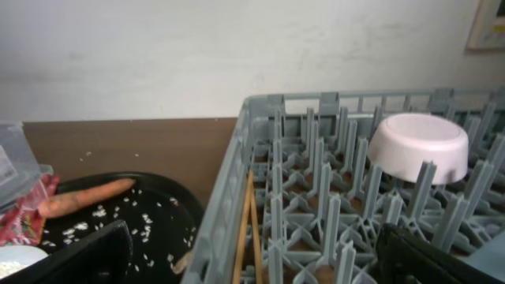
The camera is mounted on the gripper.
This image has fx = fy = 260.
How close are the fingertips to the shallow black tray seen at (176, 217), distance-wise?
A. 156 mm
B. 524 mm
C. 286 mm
C
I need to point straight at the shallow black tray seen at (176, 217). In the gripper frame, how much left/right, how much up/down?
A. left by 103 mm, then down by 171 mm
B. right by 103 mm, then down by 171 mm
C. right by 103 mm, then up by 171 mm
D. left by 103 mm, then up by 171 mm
A
